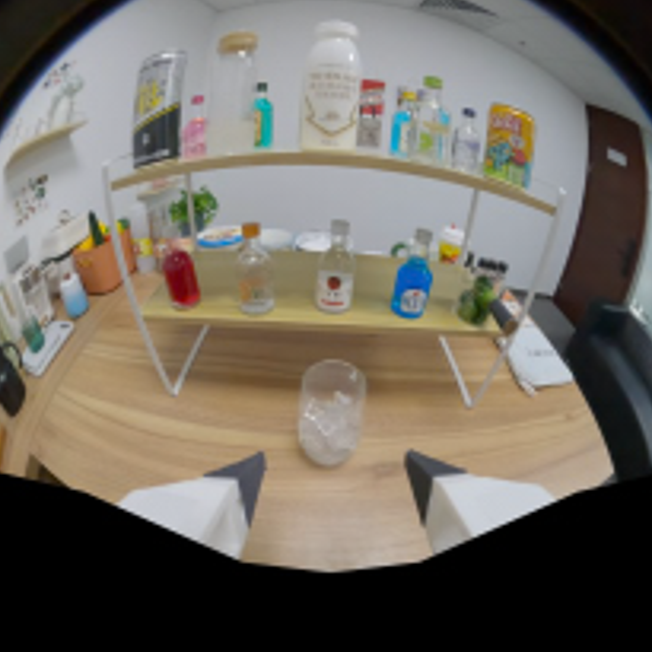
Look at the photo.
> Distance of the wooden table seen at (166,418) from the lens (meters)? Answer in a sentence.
In camera coordinates, the wooden table seen at (166,418) has a depth of 0.351 m.
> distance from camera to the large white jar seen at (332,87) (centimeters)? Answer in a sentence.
The estimated depth of the large white jar seen at (332,87) from the camera is 16.3 cm.
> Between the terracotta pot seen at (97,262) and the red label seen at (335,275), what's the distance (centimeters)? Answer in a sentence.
distance from the terracotta pot seen at (97,262) to the red label seen at (335,275) is roughly 70.0 cm
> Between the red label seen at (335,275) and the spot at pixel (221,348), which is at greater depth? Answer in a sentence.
In this photo, of the red label seen at (335,275) and the spot at pixel (221,348), the more distant one is the spot at pixel (221,348).
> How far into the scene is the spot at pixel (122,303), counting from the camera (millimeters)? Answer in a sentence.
The range from the camera to the spot at pixel (122,303) is 582 mm.
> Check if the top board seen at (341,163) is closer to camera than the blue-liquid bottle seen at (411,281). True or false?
True.
